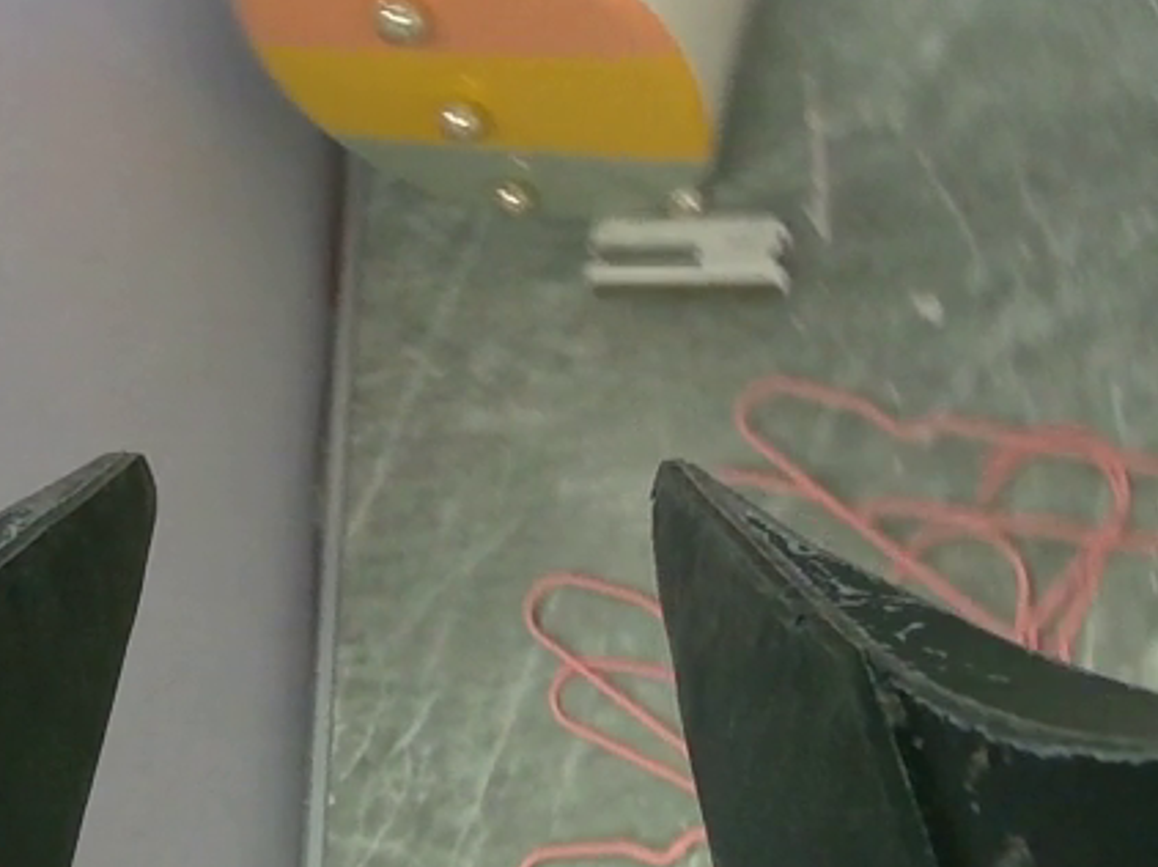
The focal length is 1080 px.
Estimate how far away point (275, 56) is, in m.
0.533
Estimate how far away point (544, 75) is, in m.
0.475
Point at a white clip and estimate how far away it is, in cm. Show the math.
Position in the image: (728, 248)
Edge pixels: (591, 249), (781, 255)
Apparent size = √((781 − 591)² + (255 − 249)²) = 190 px
True size ≈ 10.0 cm
Distance = focal length × true size / apparent size = 1080 × 10.0 / 190 = 56.8 cm
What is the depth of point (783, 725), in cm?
9.8
